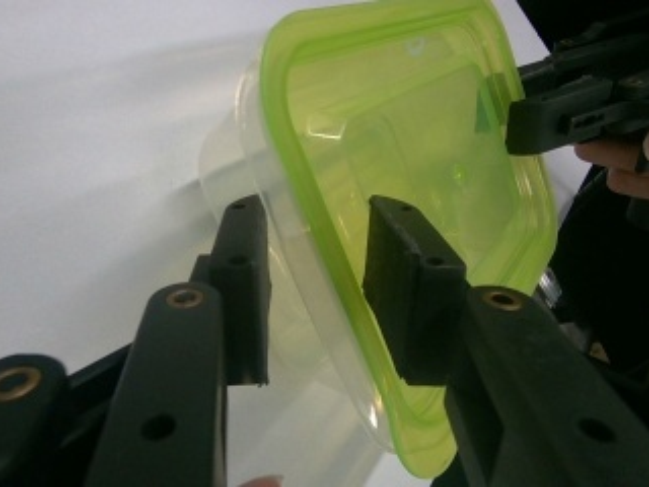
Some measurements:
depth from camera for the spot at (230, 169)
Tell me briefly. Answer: The camera is separated from the spot at (230, 169) by 15.7 centimetres.
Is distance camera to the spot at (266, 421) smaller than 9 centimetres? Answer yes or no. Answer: No
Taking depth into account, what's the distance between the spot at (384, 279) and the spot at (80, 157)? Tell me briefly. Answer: The real-world distance between the spot at (384, 279) and the spot at (80, 157) is approximately 9.5 centimetres.
